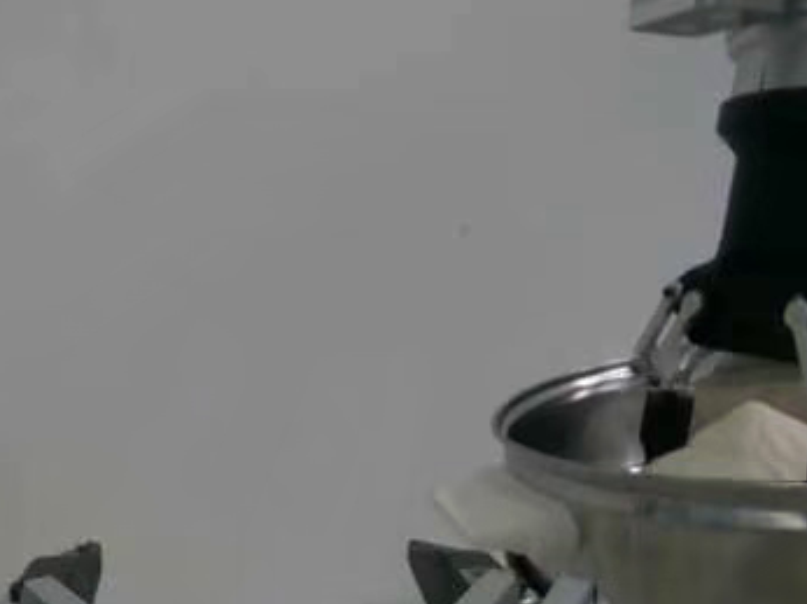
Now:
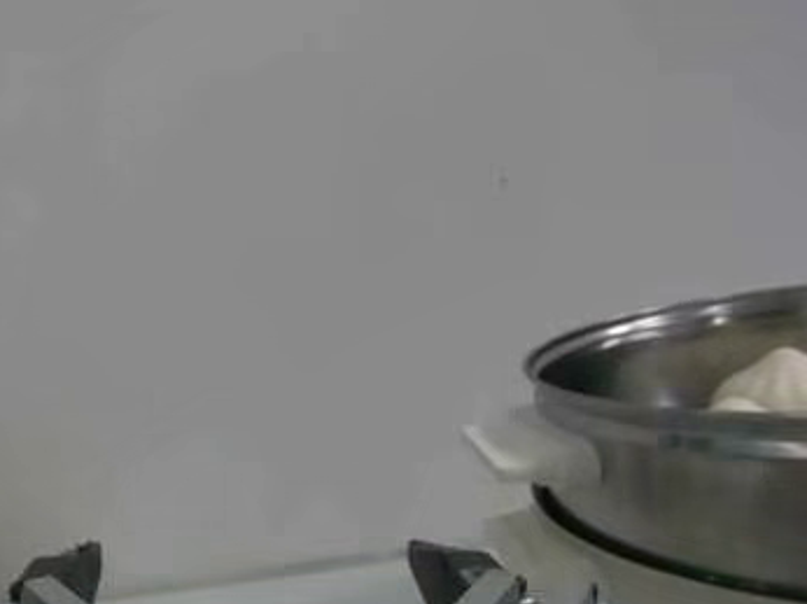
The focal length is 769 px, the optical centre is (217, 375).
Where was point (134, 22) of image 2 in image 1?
[90, 71]
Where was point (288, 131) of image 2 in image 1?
[247, 182]
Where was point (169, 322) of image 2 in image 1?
[126, 376]
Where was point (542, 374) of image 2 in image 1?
[511, 431]
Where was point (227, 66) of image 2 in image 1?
[185, 116]
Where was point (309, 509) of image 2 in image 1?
[272, 568]
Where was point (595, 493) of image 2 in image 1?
[573, 561]
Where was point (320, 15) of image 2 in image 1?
[278, 66]
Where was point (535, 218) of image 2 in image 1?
[496, 269]
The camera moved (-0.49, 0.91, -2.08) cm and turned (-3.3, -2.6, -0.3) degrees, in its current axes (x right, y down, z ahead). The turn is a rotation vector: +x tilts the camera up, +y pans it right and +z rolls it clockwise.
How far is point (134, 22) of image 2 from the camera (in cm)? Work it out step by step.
In image 1: (90, 71)
Lens distortion: small
With the camera's turn undone = (90, 71) rotated by (3.3, 2.6, 0.3) degrees = (125, 20)
Shift in x = 125 − 134 = -9 px, too small to triangulate
Estimated depth ≈ 64.0 cm
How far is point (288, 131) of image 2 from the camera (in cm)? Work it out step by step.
In image 1: (247, 182)
Lens distortion: small
With the camera's turn undone = (247, 182) rotated by (3.3, 2.6, 0.3) degrees = (284, 134)
Shift in x = 284 − 288 = -4 px, too small to triangulate
Estimated depth ≈ 65.2 cm
